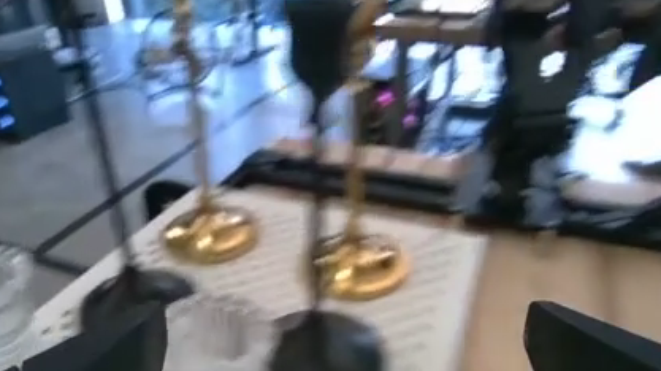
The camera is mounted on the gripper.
Distance from the claw tips to the gold holder at pixel (210, 235) is estimated at 25.2 centimeters.
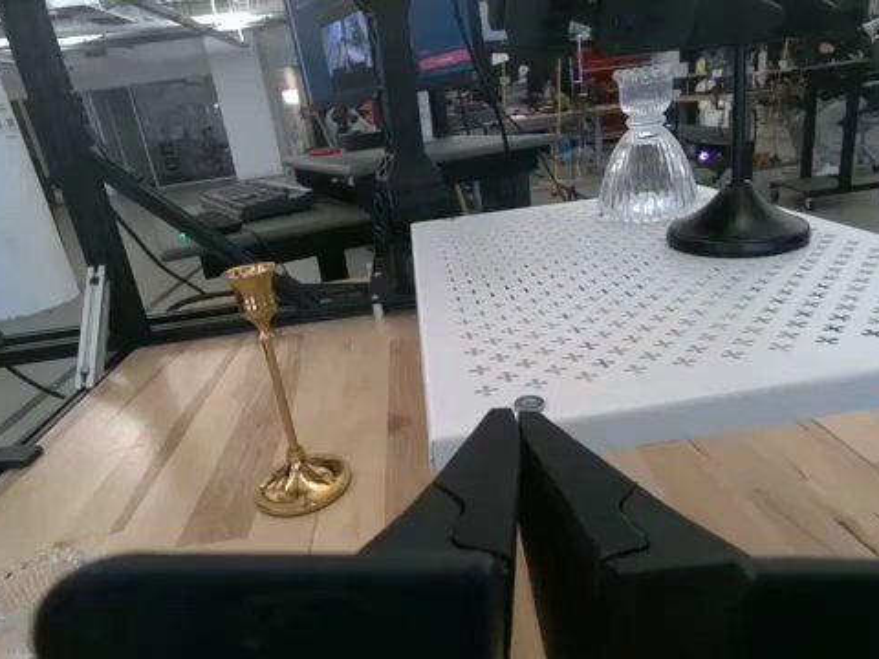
Distance from the claw tips to the black holder at pixel (738, 229) is estimated at 23.8 centimeters.
